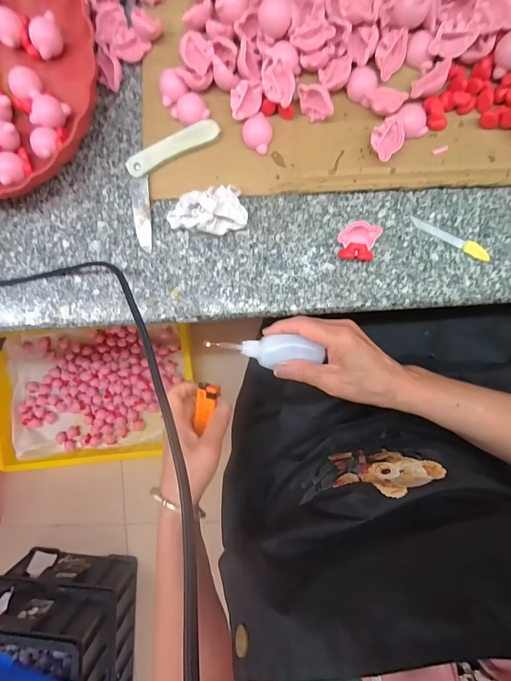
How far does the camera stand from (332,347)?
333 mm

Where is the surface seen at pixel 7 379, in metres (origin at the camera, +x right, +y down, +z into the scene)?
(-0.770, 0.122, 1.133)

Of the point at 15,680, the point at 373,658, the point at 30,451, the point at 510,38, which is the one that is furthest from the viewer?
the point at 30,451

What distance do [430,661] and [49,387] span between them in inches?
47.85

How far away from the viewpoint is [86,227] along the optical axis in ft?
1.243

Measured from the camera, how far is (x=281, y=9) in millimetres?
319

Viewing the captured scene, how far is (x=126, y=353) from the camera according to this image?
1.122 m

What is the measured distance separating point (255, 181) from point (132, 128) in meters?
0.140

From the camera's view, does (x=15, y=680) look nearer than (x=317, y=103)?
No

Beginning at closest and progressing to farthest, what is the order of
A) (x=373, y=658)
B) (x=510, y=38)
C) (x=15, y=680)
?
(x=373, y=658), (x=510, y=38), (x=15, y=680)

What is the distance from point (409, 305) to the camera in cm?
35.4

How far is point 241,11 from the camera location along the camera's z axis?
1.093ft

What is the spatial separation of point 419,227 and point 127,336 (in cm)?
94.8

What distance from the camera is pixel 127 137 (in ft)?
1.225

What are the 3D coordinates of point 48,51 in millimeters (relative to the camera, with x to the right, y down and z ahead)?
(-204, -284, 360)

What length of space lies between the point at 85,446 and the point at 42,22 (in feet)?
3.532

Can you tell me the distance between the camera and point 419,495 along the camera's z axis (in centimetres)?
27.2

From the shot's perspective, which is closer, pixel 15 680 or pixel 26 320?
pixel 26 320

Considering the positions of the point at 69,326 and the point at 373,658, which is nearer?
the point at 373,658

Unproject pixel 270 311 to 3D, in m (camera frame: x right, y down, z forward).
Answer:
(0.015, -0.029, 0.364)

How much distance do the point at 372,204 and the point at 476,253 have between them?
0.108 meters

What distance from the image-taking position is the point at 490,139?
341 mm

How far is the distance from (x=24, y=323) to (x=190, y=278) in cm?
18.5
